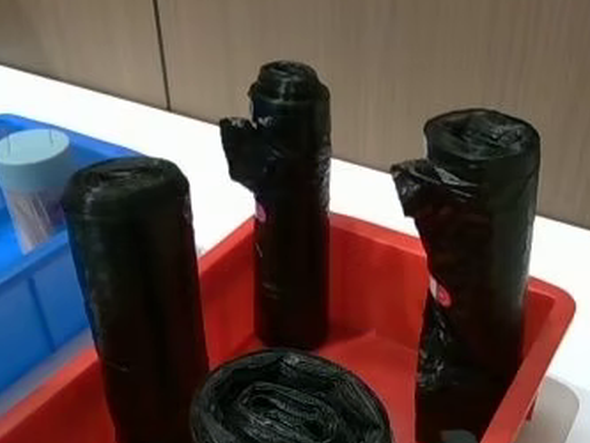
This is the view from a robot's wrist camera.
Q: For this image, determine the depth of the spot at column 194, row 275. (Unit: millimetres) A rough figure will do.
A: 266 mm
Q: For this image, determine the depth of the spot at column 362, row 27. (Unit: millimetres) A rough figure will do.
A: 540 mm
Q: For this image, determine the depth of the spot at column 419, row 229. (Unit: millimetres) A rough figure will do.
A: 297 mm
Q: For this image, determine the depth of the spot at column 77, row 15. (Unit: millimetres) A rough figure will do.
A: 708 mm
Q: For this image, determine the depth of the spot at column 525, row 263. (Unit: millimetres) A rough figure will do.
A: 294 mm
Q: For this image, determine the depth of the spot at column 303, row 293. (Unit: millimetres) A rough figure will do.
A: 380 mm
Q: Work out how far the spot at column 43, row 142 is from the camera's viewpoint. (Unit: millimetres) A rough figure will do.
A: 452 mm
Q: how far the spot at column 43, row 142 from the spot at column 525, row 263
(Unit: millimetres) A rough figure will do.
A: 312 mm
